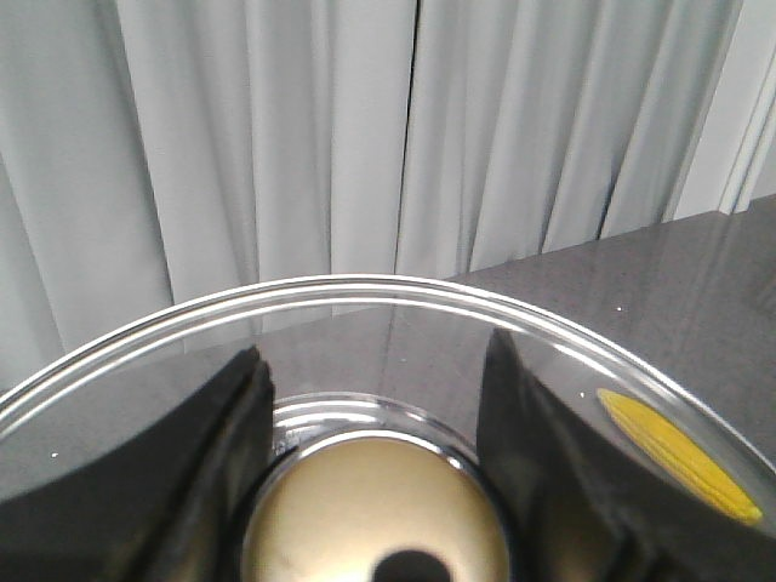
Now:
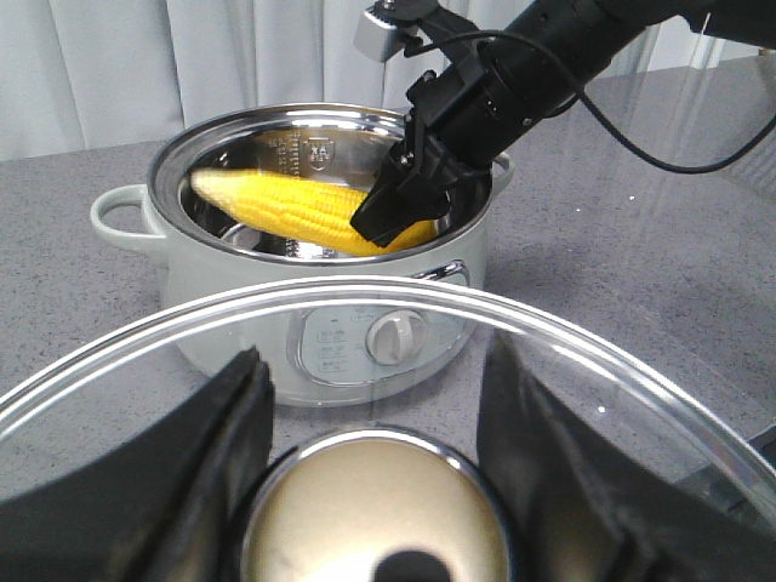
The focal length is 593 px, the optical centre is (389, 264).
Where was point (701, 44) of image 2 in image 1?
[729, 189]
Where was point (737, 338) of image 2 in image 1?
out of view
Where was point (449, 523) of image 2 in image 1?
moved
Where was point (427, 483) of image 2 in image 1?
moved
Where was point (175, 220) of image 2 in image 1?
out of view
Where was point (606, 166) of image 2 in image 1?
hidden
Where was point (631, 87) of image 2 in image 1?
[659, 246]
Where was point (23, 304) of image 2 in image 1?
out of view
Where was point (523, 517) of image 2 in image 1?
on the gripper
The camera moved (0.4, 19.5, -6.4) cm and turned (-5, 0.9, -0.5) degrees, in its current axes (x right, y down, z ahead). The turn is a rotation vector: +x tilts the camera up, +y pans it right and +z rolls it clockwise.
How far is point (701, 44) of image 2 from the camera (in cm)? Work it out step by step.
In image 1: (729, 189)
Lens distortion: small
Corrected for the turn = (729, 189) rotated by (5, -0.9, 0.5) degrees = (722, 140)
Shift in y = 140 - 44 = 96 px
Pixels from centre = 140 - 264 = -124 px
Depth = (focal length × move down - pixels from centre × move ahead) / shift = (593 × 19.5 - (-124) × (-6.4)) / 96 = (11563.5 - 793.6) / 96 = 10769.9 / 96 = 112.2 cm
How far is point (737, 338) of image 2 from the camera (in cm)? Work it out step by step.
In image 1: out of view, so can't triangulate
Estimated depth ≈ 50.1 cm
